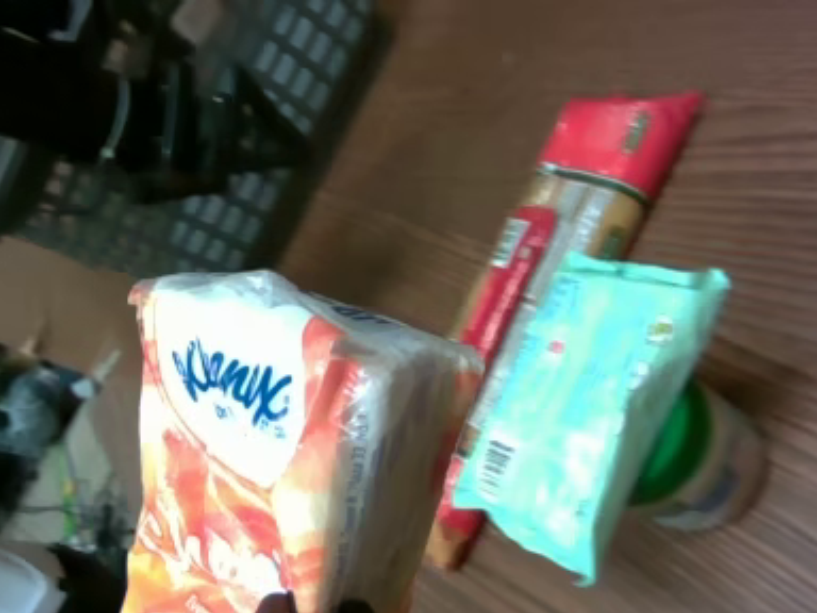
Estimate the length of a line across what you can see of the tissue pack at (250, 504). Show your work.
True size ≈ 5.0 cm
Opposite edges: (144, 498), (431, 515)
Size in pixels = √((431 − 144)² + (515 − 498)²) = 288 px
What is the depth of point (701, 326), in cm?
25.3
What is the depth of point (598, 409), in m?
0.27
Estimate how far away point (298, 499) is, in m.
0.09
